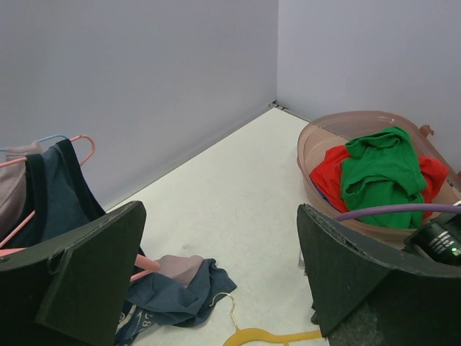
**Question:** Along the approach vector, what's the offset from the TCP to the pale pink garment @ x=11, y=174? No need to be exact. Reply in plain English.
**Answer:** Projected onto the approach axis, the distance from the fingertips to the pale pink garment @ x=11, y=174 comes to 0.16 m.

